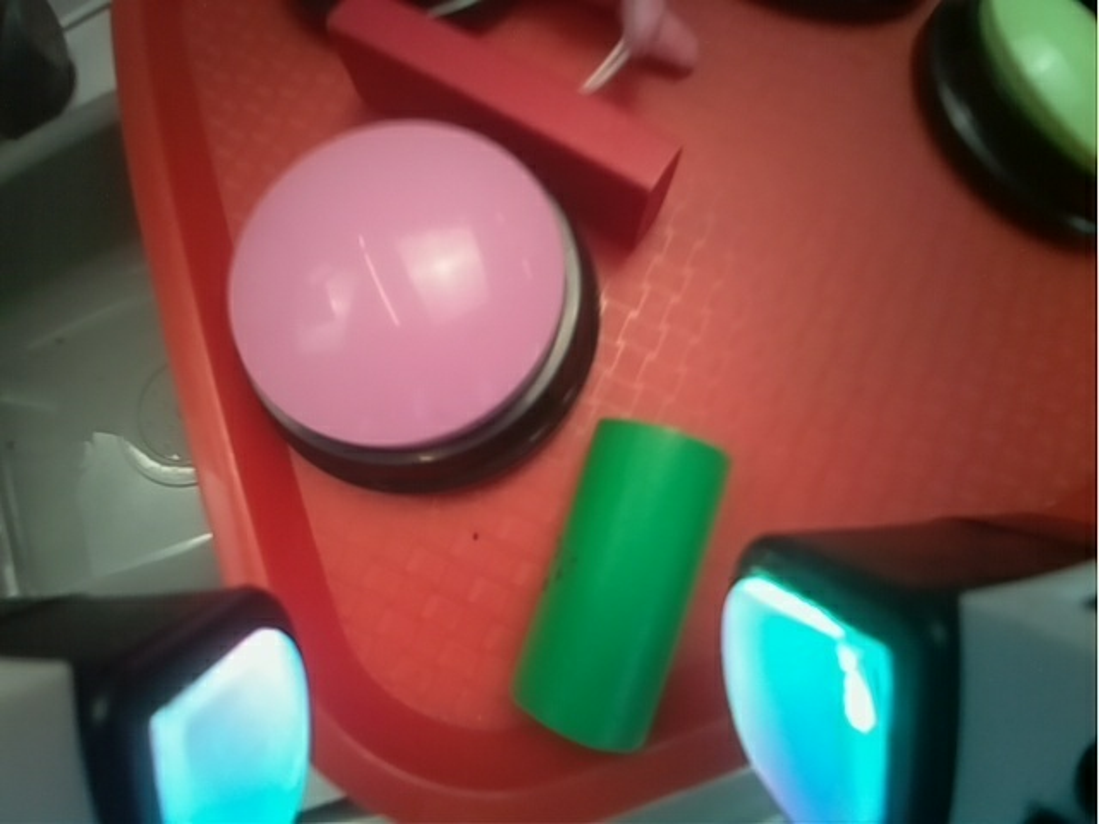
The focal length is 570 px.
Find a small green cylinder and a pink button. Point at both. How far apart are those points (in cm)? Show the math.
Small green cylinder: pixel (624, 582), depth ≈ 10.9 cm
Pink button: pixel (399, 280), depth ≈ 11.0 cm
Difference in the image plane ≈ 7.3 cm
Depth difference = 11.0 − 10.9 = 0.1 cm
Total distance = √(difference in the image plane² + depth difference²) = √(7.3² + 0.1²) = 7.3 cm
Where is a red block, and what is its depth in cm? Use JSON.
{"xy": [498, 102], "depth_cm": 12.3}
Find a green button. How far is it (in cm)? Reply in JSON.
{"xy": [1046, 52], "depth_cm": 11.6}
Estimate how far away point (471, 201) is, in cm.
11.2
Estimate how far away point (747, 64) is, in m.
0.15
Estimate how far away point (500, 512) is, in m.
0.14
